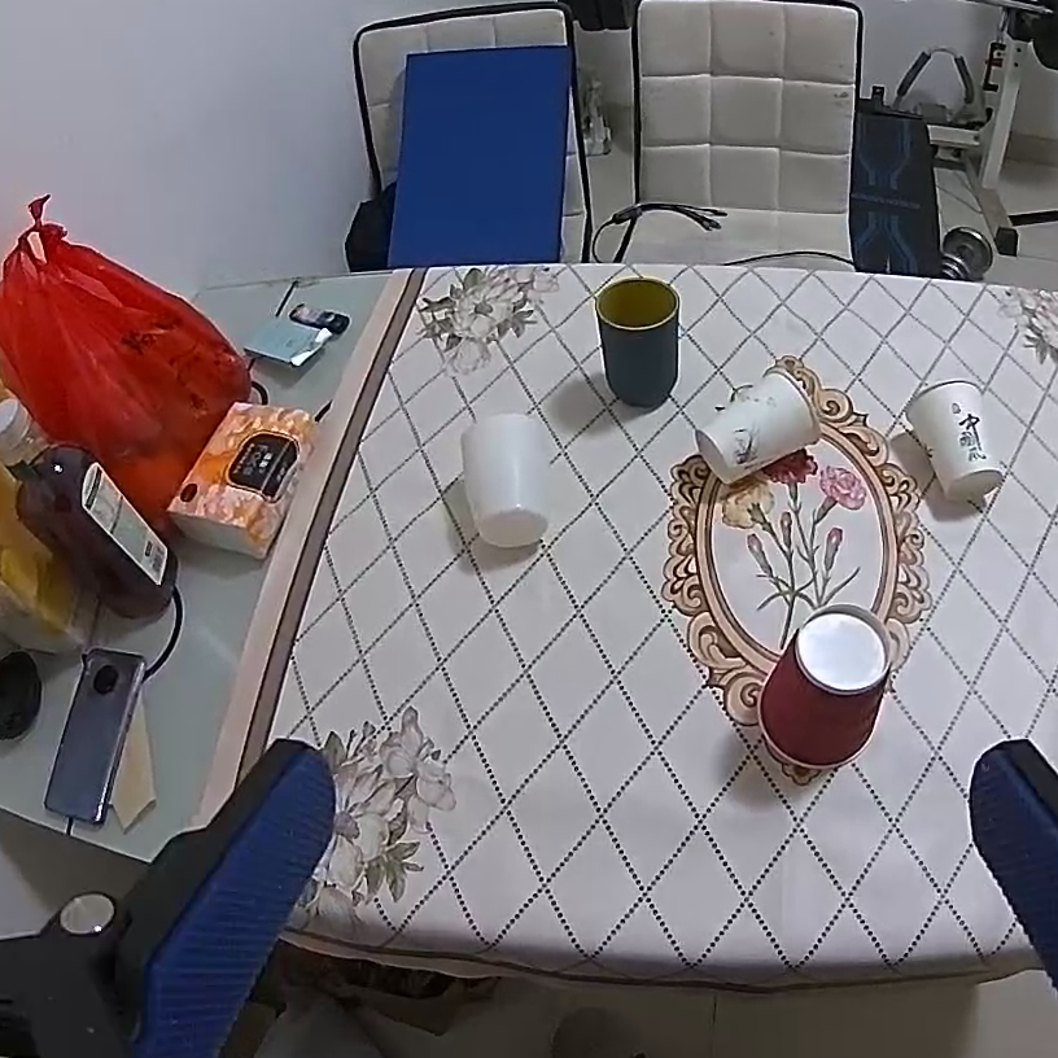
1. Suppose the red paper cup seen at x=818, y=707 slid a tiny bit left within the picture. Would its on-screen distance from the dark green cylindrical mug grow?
no
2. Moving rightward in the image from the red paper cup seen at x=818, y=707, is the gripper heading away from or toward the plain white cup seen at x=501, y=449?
away from
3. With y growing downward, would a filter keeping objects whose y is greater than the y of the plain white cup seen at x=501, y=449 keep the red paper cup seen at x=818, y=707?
yes
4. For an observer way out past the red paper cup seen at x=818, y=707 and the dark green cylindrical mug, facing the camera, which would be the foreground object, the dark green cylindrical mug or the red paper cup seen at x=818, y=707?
the dark green cylindrical mug
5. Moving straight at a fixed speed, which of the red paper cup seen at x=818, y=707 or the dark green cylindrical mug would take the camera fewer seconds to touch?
the red paper cup
